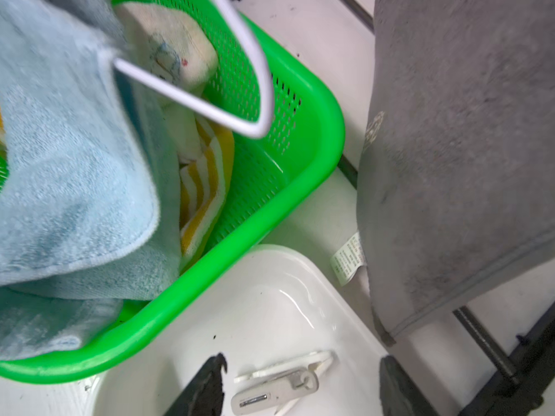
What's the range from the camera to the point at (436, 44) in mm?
209
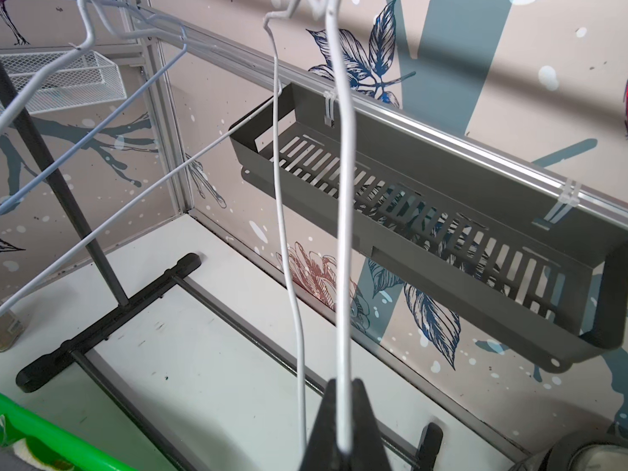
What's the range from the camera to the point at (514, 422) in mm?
473
